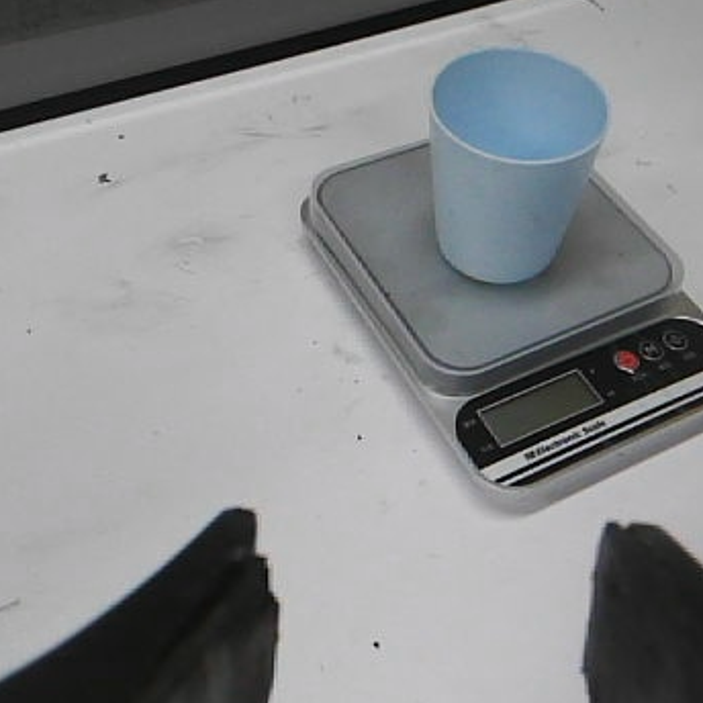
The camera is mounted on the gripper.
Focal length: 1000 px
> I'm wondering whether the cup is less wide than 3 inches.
yes
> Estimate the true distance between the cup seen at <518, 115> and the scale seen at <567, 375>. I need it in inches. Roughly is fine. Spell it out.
five inches
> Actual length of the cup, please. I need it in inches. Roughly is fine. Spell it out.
four inches
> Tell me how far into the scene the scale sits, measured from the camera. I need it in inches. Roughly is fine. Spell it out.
eighteen inches
